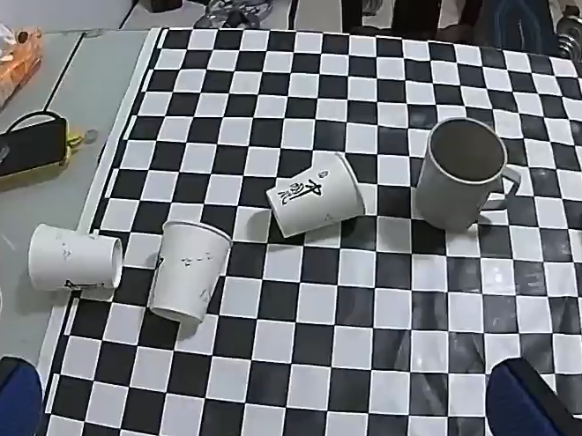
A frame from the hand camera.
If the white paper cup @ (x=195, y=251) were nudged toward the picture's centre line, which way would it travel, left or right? Right
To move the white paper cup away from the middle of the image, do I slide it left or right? Left
